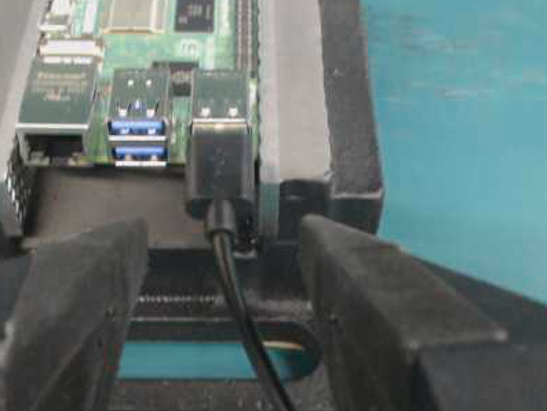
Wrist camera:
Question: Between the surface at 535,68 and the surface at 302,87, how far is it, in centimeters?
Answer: 13.0

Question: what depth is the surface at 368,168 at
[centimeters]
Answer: 21.7

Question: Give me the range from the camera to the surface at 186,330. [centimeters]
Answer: 23.7

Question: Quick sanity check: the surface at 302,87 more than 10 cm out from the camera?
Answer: yes

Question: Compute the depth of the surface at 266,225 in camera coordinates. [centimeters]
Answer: 21.7

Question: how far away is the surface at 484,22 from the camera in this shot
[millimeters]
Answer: 340

